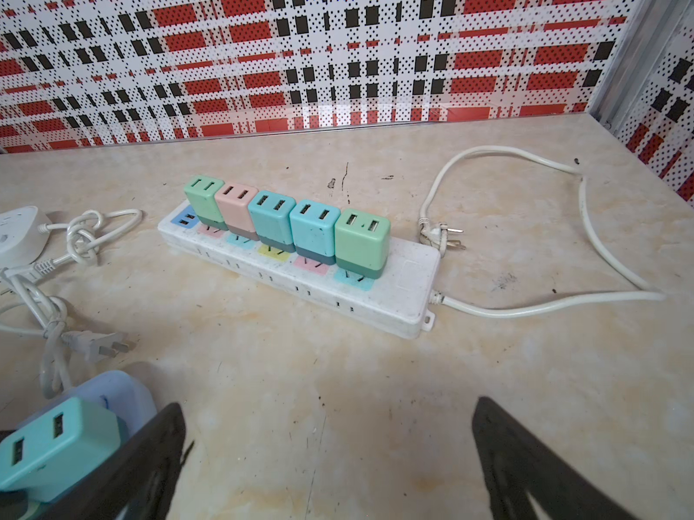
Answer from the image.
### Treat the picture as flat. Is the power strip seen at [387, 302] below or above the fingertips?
The power strip seen at [387, 302] appears above the fingertips in the picture.

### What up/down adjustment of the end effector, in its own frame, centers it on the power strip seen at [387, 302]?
It's 4.7cm down in the gripper's frame.

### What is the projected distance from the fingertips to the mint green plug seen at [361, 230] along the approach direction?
It's 14.4cm.

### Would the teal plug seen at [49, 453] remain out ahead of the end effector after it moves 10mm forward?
yes

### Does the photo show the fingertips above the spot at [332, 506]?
Yes.

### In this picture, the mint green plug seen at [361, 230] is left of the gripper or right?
I'm going with right.

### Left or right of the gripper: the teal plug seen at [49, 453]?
That's left.

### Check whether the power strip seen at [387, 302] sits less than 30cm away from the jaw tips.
yes

